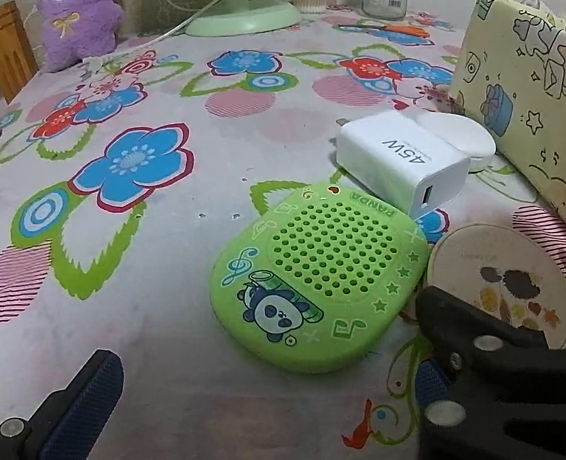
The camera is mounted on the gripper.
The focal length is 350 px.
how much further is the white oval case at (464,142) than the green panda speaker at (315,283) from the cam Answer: 51 millimeters
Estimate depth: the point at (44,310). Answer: 132 millimeters
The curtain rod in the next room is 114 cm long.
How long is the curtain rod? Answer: 114 cm
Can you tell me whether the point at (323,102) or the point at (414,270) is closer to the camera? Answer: The point at (414,270)
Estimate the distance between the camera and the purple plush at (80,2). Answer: 358 millimeters
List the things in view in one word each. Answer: Speaker, charger, case, plush, bin, tablecloth, gripper
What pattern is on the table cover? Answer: Colourful flowers and leaves
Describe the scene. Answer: A tabletop with a colourful floral cover holds several small items, including a green panda-themed device, a white charger block and a round cream-coloured item. A pale yellow printed container stands at the right, and a purple plush sits at the back left. Dark gripper parts show at the lower edges.
